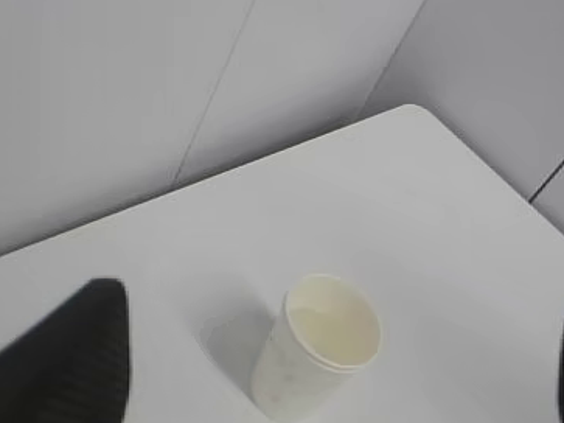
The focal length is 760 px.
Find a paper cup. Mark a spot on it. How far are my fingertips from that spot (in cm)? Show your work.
Where the fingertips would meet: at (355, 317), depth ≈ 12.0 cm
Paper cup: at (325, 336), depth ≈ 55.3 cm
Forward = object depth - fingertip depth = 55.3 - 12.0 = 43.3 cm
Right of the fingertips ≈ -1.3 cm
Down from the fingertips ≈ 12.8 cm
Straight-line distance = √(forward² + right² + down²) = √(43.3² + (-1.3)² + 12.8²) = 45.2 cm
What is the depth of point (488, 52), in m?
0.919
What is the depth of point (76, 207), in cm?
62.1
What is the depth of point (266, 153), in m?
0.867
